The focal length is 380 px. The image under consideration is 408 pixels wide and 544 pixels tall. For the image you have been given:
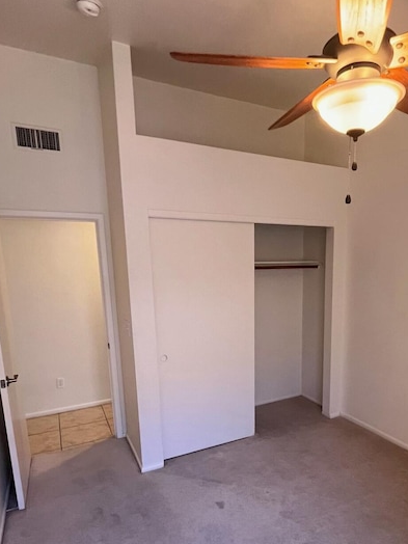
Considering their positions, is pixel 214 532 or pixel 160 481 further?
pixel 160 481

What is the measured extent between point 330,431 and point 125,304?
2.31 meters

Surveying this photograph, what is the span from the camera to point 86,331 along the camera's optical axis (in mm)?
4538

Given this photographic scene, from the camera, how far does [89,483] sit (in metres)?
2.85

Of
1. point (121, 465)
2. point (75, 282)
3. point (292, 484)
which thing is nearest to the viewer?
point (292, 484)

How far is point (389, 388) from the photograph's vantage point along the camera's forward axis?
10.5 ft

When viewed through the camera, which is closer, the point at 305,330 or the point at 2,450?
the point at 2,450

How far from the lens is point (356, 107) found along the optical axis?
4.62 ft

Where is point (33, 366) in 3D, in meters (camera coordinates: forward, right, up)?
(4.30, -1.84, -1.08)

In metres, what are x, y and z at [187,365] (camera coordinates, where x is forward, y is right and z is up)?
(3.16, -0.13, -0.82)

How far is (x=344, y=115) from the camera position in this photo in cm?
145

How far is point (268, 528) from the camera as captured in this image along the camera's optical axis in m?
2.15

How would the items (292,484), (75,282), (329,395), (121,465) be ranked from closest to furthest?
1. (292,484)
2. (121,465)
3. (329,395)
4. (75,282)

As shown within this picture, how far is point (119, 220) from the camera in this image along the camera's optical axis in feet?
9.97

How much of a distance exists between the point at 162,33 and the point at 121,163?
0.83m

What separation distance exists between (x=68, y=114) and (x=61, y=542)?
3.09 m

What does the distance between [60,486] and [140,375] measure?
3.46 feet

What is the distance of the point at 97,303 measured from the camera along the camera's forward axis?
181 inches

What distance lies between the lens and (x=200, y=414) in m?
3.22

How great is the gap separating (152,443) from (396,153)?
3.18m

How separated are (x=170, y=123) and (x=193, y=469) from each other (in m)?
3.05

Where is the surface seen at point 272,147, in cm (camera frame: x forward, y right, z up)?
(418, 76, 128)

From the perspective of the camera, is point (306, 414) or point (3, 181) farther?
point (306, 414)
